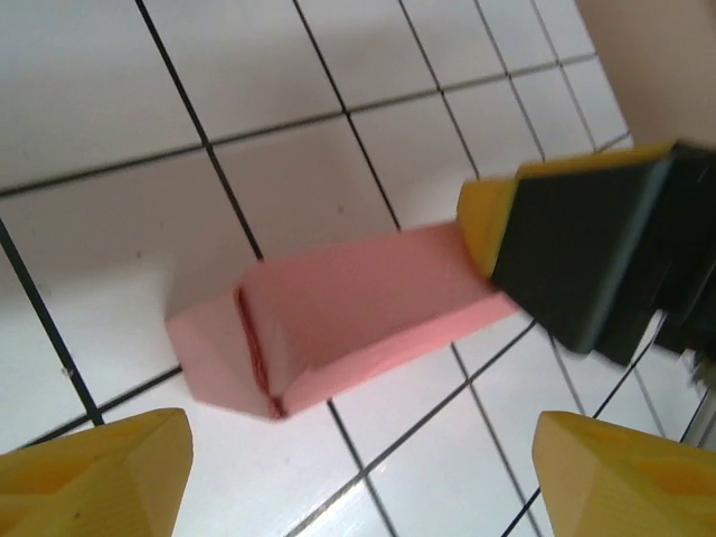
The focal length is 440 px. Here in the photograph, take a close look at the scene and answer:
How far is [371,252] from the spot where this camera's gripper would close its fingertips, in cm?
5.7

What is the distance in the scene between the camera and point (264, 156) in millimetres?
254

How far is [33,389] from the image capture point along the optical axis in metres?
0.177

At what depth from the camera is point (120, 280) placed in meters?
0.202

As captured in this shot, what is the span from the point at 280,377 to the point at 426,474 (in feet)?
0.636

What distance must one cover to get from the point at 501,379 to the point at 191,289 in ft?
0.739

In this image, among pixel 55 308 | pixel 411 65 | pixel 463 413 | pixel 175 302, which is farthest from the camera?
pixel 411 65

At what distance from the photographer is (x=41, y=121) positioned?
0.647ft

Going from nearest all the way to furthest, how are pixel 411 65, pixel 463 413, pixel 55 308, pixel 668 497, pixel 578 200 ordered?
pixel 668 497
pixel 578 200
pixel 55 308
pixel 463 413
pixel 411 65

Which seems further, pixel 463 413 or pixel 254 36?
pixel 463 413

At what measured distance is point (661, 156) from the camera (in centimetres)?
11.1

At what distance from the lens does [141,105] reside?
222 millimetres

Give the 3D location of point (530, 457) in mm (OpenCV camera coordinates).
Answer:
(128, 136, 322)

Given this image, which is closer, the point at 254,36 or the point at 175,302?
the point at 175,302

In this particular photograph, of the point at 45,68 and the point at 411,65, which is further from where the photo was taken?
the point at 411,65

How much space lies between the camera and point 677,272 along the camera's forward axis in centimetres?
11.6

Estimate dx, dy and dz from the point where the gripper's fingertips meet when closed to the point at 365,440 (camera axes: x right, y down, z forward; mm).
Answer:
(4, 63, 159)

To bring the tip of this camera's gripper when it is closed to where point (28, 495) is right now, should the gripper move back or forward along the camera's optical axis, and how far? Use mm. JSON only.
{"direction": "back", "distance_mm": 34}

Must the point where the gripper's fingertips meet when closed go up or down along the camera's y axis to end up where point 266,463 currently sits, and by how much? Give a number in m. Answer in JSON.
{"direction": "down", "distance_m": 0.062}

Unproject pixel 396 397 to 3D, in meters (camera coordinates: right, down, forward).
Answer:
(0.025, 0.077, 0.270)

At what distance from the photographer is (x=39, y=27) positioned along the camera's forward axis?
0.204 m

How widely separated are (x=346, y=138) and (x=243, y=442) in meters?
0.192

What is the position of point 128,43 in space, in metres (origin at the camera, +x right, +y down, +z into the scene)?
(-0.117, -0.117, 0.225)

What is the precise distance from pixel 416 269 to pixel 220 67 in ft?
0.616

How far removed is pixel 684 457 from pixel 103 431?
99mm

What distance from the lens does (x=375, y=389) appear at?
26.3 cm

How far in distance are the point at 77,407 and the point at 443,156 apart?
27.9cm
